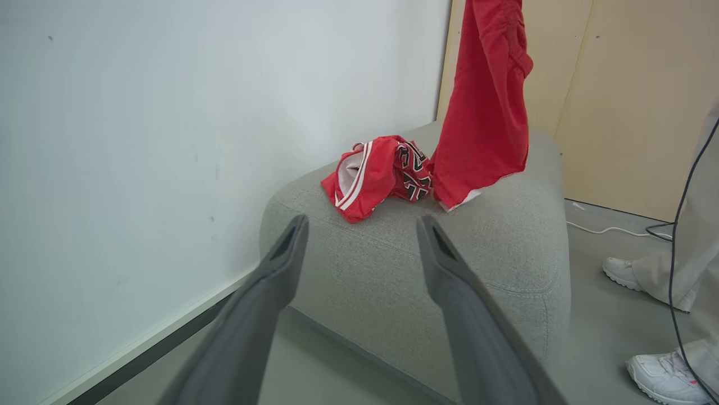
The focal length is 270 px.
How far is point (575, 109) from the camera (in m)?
1.261
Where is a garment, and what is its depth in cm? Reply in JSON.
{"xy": [380, 172], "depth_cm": 42.2}
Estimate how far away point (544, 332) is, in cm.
35.3
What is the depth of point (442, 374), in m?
0.424
